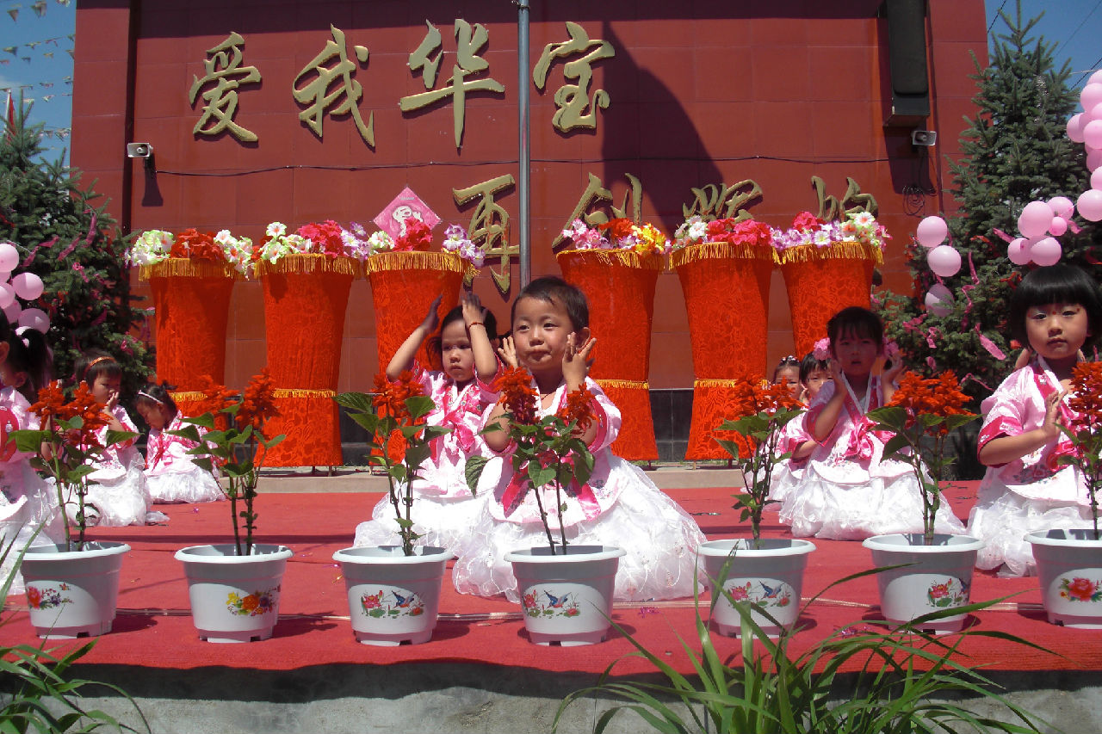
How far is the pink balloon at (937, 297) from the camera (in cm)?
716.0
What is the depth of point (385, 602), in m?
2.236
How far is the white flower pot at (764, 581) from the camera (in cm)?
228.5
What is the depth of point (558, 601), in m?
2.238
